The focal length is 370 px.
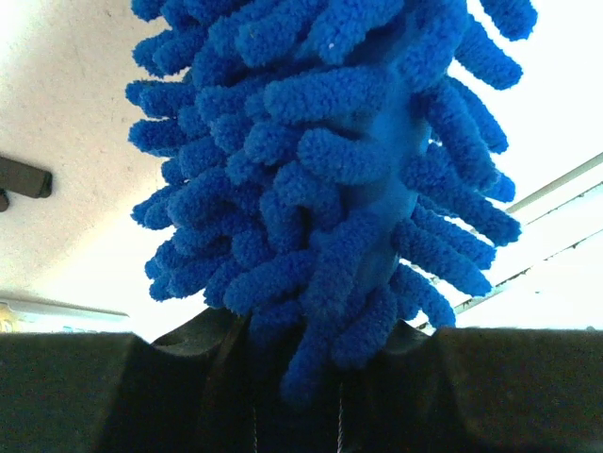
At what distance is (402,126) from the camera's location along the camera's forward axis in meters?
0.08

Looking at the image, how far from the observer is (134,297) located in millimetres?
290

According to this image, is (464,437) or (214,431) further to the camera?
(214,431)

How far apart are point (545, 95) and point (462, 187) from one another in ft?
0.57

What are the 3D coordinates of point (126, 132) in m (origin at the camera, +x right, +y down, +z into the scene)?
(-0.115, -0.061, 0.242)

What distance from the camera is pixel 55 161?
0.838 feet

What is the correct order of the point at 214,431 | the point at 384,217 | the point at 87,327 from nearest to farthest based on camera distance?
the point at 214,431 < the point at 384,217 < the point at 87,327

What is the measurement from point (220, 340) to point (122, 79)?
8.47 inches

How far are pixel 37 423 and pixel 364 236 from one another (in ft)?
0.20

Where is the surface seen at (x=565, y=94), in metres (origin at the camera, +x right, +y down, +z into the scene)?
(0.148, -0.073, 0.205)

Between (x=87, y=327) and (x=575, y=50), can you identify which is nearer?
(x=575, y=50)

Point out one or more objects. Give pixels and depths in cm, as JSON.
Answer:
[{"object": "blue fibres", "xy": [320, 159], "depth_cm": 7.0}]

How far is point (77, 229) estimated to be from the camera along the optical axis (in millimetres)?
274

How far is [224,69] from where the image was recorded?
84 millimetres

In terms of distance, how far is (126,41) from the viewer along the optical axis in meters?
0.22

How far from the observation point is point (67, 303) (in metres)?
0.30

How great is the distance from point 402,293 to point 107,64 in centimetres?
23.0

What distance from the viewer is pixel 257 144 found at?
7.3cm
